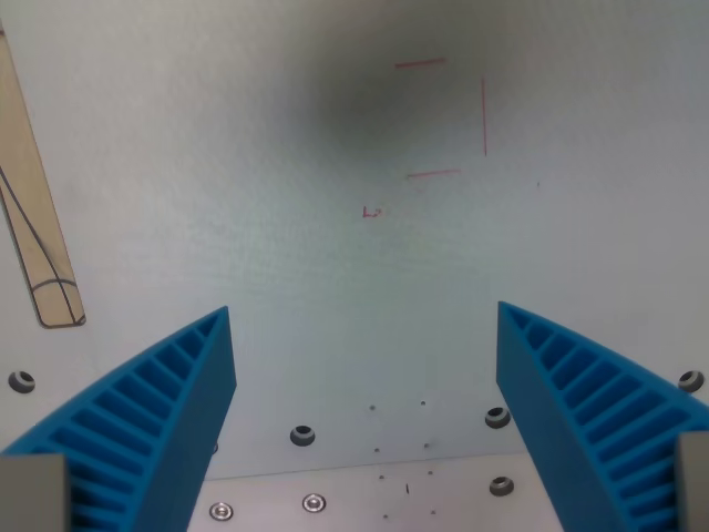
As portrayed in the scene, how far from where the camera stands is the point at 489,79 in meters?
0.32

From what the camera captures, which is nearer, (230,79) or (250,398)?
(230,79)

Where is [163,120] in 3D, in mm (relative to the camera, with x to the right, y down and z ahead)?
(-94, -78, 329)

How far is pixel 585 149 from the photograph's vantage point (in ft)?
1.11

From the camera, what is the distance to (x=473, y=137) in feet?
1.10

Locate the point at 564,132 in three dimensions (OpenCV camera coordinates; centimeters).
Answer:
(10.3, -7.4, 33.5)

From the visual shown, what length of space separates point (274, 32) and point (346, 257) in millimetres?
117

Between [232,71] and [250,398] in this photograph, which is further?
[250,398]

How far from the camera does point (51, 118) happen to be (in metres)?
0.33

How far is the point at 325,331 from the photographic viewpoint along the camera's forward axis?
0.38 metres

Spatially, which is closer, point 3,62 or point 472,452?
point 3,62

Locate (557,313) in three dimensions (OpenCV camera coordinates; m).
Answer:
(0.113, 0.018, 0.377)

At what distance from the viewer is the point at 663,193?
13.75 inches

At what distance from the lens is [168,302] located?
0.37m

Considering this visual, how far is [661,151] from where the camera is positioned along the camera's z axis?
34.0 cm

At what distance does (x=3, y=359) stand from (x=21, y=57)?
167 millimetres

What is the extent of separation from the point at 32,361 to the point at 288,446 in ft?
0.50

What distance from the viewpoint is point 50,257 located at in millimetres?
356

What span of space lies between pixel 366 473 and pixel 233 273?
0.15 meters

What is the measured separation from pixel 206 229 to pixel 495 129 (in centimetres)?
15.6

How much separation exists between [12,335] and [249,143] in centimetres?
17.2
